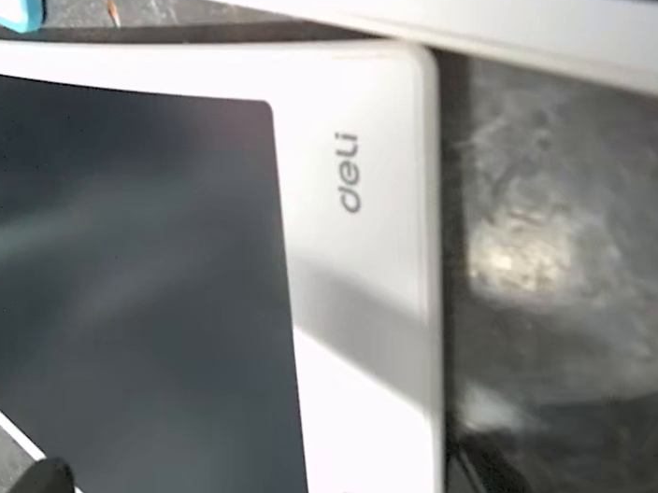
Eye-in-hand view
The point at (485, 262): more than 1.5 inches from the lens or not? yes
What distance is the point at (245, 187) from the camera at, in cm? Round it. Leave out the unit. 11
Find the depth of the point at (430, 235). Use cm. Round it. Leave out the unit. 9
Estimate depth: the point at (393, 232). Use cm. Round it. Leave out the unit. 9
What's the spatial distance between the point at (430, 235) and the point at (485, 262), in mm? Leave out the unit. 8
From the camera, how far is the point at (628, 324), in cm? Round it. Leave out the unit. 8
